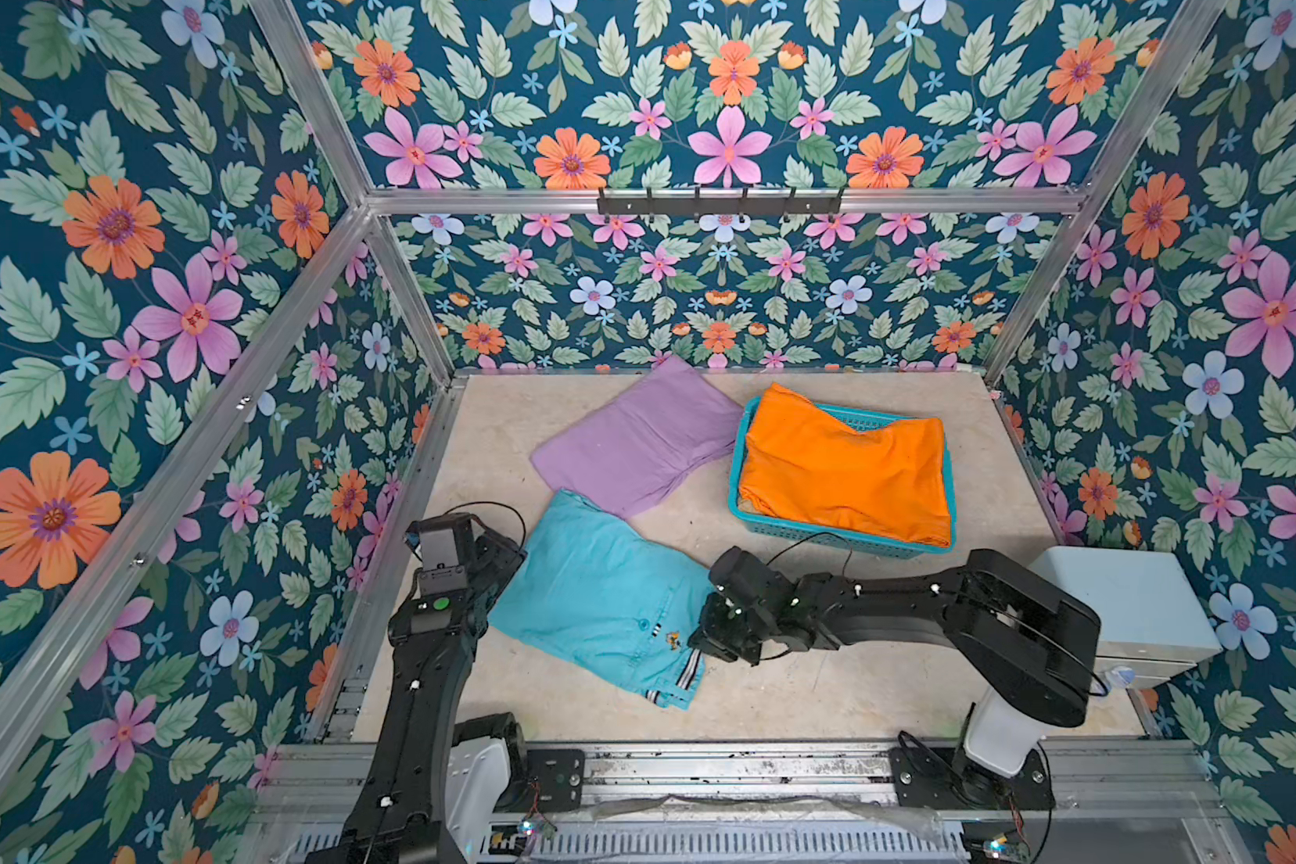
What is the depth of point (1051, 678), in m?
0.456
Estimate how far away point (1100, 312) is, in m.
0.949
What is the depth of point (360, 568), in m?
0.980
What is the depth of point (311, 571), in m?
0.861
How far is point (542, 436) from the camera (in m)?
1.124
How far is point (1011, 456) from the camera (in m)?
1.101
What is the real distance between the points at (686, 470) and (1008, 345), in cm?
72.1
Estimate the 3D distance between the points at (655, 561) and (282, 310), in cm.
63.8
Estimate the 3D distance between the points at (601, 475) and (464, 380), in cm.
41.3
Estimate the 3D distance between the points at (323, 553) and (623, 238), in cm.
71.2
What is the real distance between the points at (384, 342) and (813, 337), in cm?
83.9
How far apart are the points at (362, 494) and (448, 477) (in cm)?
14.1
